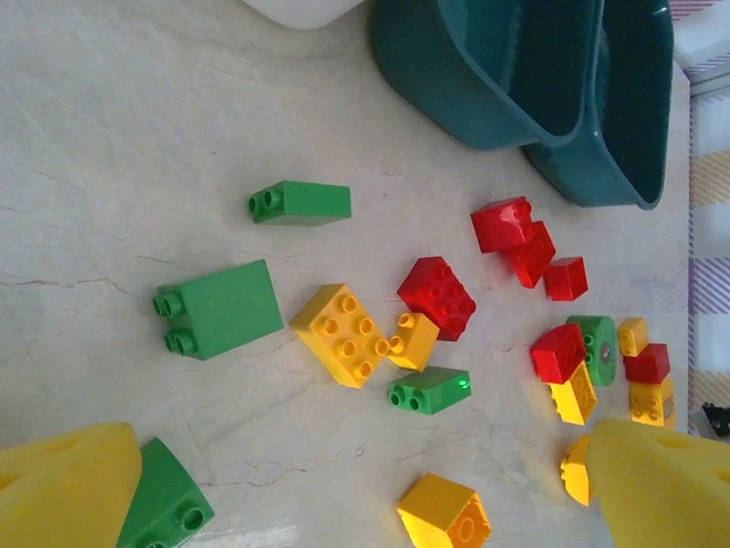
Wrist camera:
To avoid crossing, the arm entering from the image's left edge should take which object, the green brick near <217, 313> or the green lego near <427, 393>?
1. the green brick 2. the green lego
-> 1
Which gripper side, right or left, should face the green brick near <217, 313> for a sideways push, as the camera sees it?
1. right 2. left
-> 2
